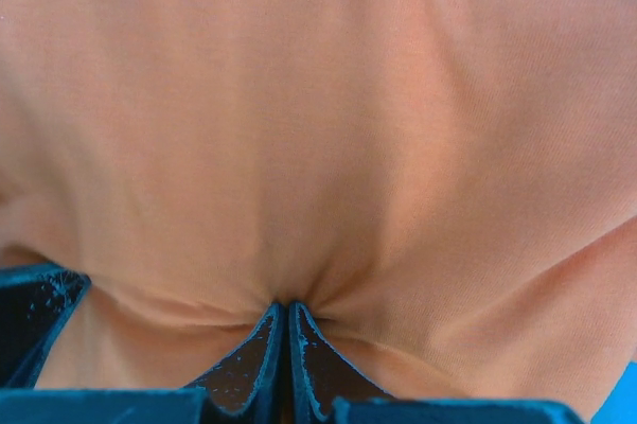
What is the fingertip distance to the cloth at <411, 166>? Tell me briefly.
The straight-line distance between the gripper tips and the cloth at <411, 166> is 6.6 cm.
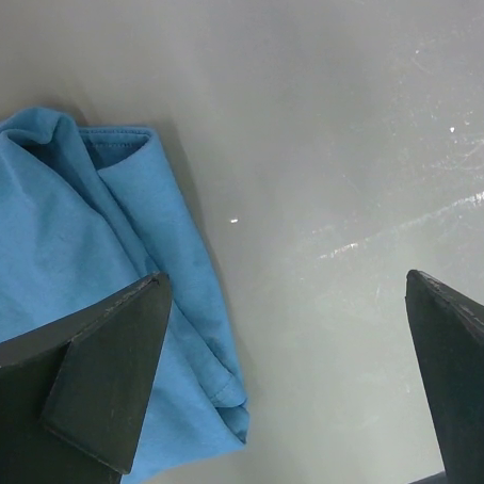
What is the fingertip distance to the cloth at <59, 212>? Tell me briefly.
The straight-line distance between the gripper tips and the cloth at <59, 212> is 12.1 cm.
